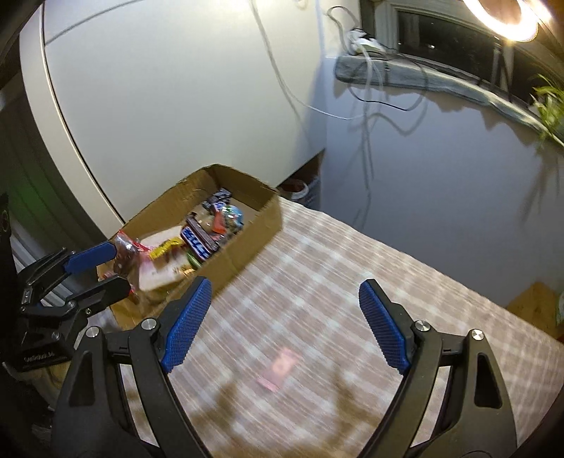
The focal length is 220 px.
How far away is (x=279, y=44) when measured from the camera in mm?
367

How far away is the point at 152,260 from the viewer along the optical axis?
24.5cm

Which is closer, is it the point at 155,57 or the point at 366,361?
the point at 366,361

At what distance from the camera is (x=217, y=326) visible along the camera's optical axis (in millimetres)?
224

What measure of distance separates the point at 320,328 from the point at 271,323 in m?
0.055

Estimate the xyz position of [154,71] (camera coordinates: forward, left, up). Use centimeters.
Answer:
(22.4, 19.5, 22.8)

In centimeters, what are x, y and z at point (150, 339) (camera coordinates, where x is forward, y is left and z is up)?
(5.9, 4.8, -4.3)

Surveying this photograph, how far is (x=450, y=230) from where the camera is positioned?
0.548m

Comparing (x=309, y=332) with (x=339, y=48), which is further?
(x=339, y=48)

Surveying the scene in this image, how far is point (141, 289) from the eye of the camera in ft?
0.712

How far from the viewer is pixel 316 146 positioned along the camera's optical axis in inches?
26.30

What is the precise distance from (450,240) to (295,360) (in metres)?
0.670

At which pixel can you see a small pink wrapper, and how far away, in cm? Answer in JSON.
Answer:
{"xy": [280, 368], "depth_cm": 18.5}

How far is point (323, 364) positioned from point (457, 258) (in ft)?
2.288

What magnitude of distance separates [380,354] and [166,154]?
417mm

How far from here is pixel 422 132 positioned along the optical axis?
45.6cm

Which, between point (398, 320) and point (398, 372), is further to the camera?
point (398, 372)

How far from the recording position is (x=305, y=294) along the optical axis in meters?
0.242
